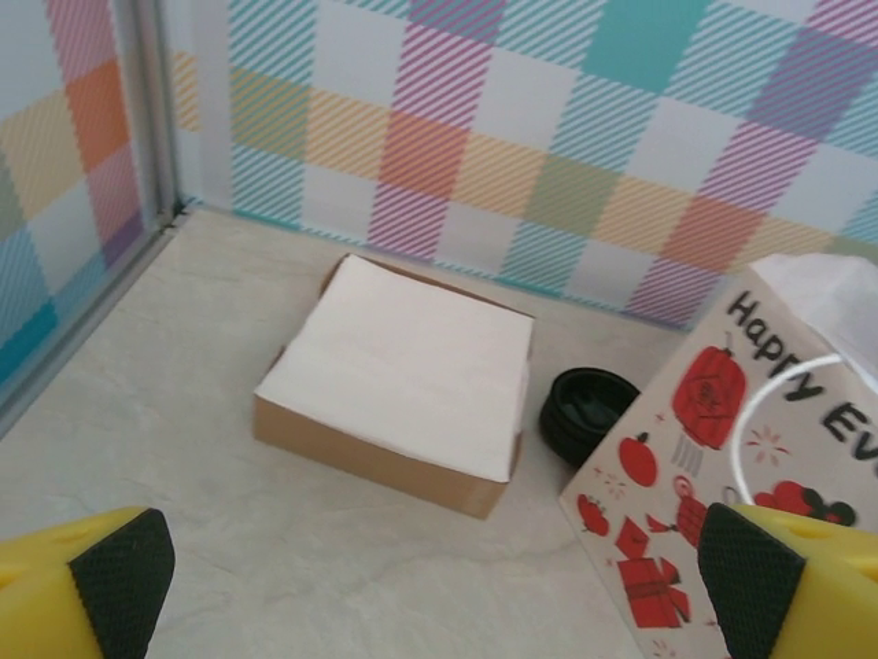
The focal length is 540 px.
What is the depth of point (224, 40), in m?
0.55
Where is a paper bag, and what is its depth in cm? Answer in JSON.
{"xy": [635, 504], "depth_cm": 36.8}
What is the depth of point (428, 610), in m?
0.38
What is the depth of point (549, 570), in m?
0.42
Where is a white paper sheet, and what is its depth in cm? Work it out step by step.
Pixel: (401, 363)
Endpoints: (304, 329), (520, 404)
Size in pixels = sqrt((520 - 304)^2 + (404 - 329)^2) = 229 px
Physical size ≈ 19.6 cm
Distance = focal length * physical size / size in pixels = 540 * 19.6 / 229 = 46.2 cm
